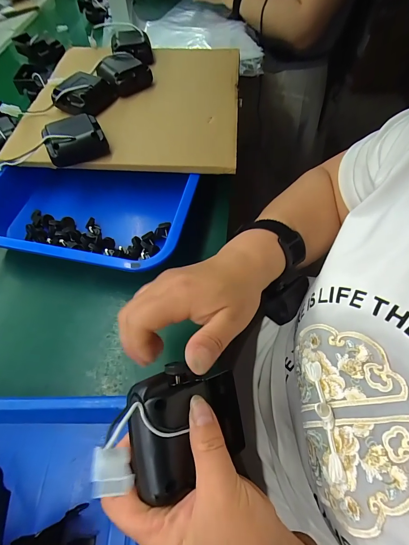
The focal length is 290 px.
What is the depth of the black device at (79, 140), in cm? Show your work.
Opposite edges: (46, 150), (103, 133)
Actual size ≈ 7.5 cm
Size in the image = sqrt((103 - 46)^2 + (150 - 133)^2) = 59 px
Distance = focal length * actual size / size in the image = 290 * 7.5 / 59 = 36.9 cm
